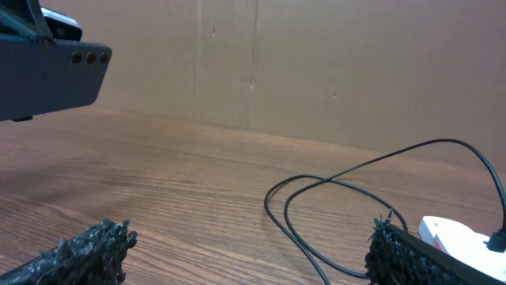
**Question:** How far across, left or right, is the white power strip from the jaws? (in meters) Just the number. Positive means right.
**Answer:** 0.218

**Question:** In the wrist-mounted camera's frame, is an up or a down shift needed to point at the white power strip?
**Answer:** down

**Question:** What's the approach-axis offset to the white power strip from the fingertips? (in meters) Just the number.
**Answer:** 0.140

